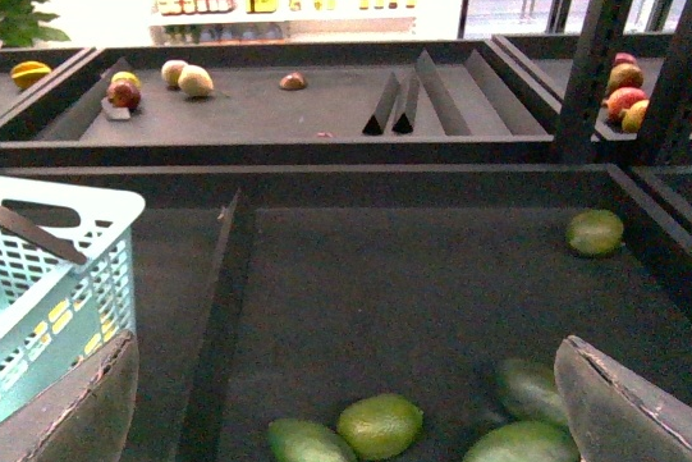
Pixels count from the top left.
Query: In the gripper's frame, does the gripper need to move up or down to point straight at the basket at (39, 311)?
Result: down
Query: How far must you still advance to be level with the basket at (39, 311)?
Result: 215 millimeters
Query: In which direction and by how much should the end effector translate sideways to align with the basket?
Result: left by 202 millimeters
